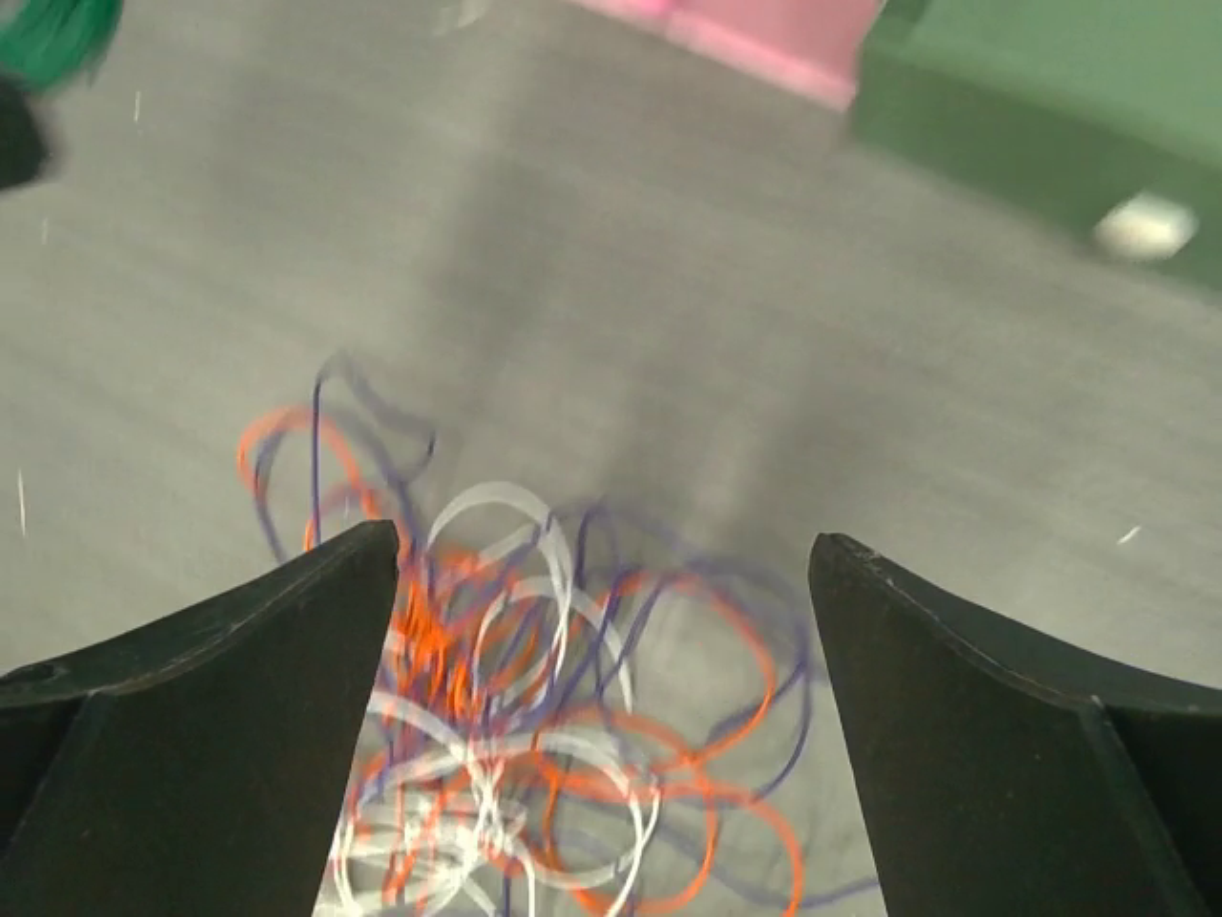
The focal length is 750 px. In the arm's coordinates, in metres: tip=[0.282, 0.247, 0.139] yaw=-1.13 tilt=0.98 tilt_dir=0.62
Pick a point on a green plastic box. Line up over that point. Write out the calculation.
Green plastic box: pixel (1062, 106)
Spot straight below the gripper: (690, 536)
Offset right in the picture ≈ 0.104 m
Offset up in the picture ≈ 0.109 m
Picture right, in the arm's axes = (cos(yaw), sin(yaw)) = (cos(-1.13), sin(-1.13)) = (0.427, -0.904)
Picture up, in the arm's axes = (-sin(yaw), cos(yaw)) = (0.904, 0.427)
Move = offset right × picture right + offset up × picture up = 0.104 × (0.427, -0.904) + 0.109 × (0.904, 0.427) = (0.143, -0.047) m
Goal = tip + move = (0.282, 0.247) + (0.143, -0.047) = (0.425, 0.200) m
Distance to move = √(0.143² + (-0.047)²) = 0.151 m
Lined up already (within 0.02 m)? 0.151 ≥ 0.02, so no
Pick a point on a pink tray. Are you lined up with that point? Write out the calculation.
Pink tray: pixel (795, 42)
Spot straight below the gripper: (690, 536)
Offset right in the picture ≈ 0.039 m
Offset up in the picture ≈ 0.173 m
Picture right, in the arm's axes = (cos(yaw), sin(yaw)) = (cos(-1.13), sin(-1.13)) = (0.427, -0.904)
Picture up, in the arm's axes = (-sin(yaw), cos(yaw)) = (0.904, 0.427)
Move = offset right × picture right + offset up × picture up = 0.039 × (0.427, -0.904) + 0.173 × (0.904, 0.427) = (0.173, 0.039) m
Goal = tip + move = (0.282, 0.247) + (0.173, 0.039) = (0.455, 0.286) m
Distance to move = √(0.173² + 0.039²) = 0.177 m
Lined up (within 0.02 m)? 0.177 ≥ 0.02, so no
